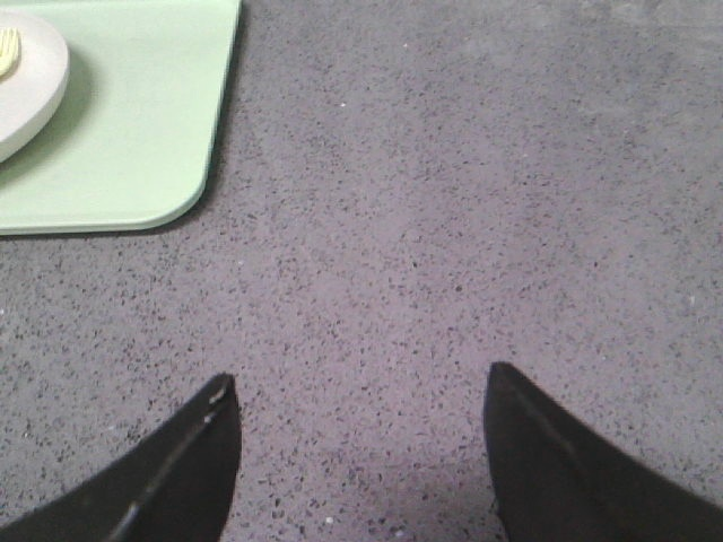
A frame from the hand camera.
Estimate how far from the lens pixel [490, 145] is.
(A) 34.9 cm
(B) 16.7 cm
(A)

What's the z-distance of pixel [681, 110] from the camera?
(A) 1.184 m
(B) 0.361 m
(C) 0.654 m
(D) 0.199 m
(B)

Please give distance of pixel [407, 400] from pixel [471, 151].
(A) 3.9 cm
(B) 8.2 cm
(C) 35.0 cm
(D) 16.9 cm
(D)

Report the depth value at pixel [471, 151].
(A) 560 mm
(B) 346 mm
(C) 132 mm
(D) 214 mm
(B)

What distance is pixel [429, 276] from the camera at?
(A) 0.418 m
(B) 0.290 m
(B)

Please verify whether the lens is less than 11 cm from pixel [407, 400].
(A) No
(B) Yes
(A)

